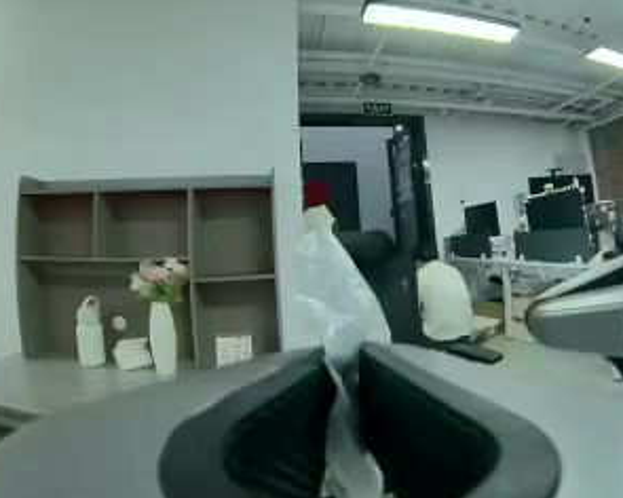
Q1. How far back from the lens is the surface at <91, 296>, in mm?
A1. 937 millimeters.

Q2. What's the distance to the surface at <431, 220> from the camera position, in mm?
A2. 3528 millimeters.

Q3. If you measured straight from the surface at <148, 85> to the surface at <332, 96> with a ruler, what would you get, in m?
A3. 2.458 meters.

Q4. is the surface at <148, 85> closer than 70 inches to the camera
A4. Yes.

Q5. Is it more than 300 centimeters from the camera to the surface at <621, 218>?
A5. No.

